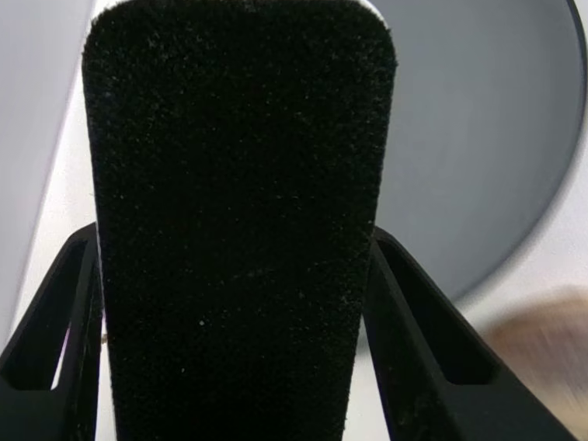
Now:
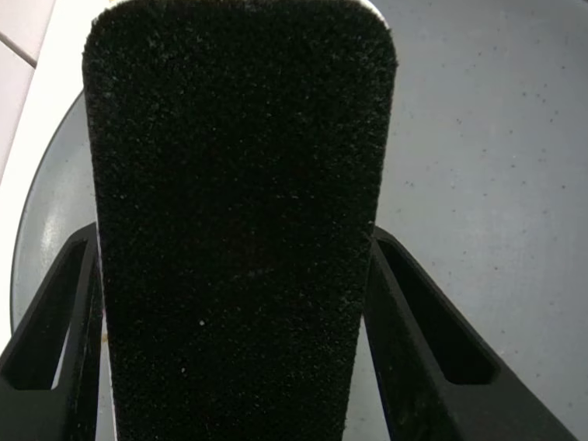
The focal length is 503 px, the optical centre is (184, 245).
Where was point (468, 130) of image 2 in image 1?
[448, 44]
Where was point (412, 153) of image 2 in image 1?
[407, 61]
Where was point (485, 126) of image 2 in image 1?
[460, 42]
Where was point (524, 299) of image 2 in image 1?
[469, 163]
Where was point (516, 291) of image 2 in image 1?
[465, 159]
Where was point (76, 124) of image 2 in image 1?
hidden
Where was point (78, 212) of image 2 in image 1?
hidden
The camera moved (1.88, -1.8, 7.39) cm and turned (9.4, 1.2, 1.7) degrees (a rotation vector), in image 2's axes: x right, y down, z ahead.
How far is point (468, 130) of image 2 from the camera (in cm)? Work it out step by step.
Match in image 1: (448, 44)
Lens distortion: small
Corrected for the turn = (448, 44) rotated by (-9.4, -1.2, -1.7) degrees = (417, 129)
Disparity in x = 417 - 468 = -51 px
Pixels from centre = 417 - 184 = 233 px
Depth = (focal length · move right - pixels from centre · move ahead) / disparity = (503 · 1.88 - 233 · 7.39) / (-51) = (945.64 - 1721.87) / (-51) = -776.23 / (-51) = 15.2 cm
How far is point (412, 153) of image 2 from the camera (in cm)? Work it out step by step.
Match in image 1: (407, 61)
Lens distortion: small
Corrected for the turn = (407, 61) rotated by (-9.4, -1.2, -1.7) degrees = (381, 145)
Disparity in x = 381 - 412 = -31 px
Pixels from centre = 381 - 184 = 197 px
Depth = (focal length · move right - pixels from centre · move ahead) / disparity = (503 · 1.88 - 197 · 7.39) / (-31) = (945.64 - 1455.83) / (-31) = -510.19 / (-31) = 16.5 cm
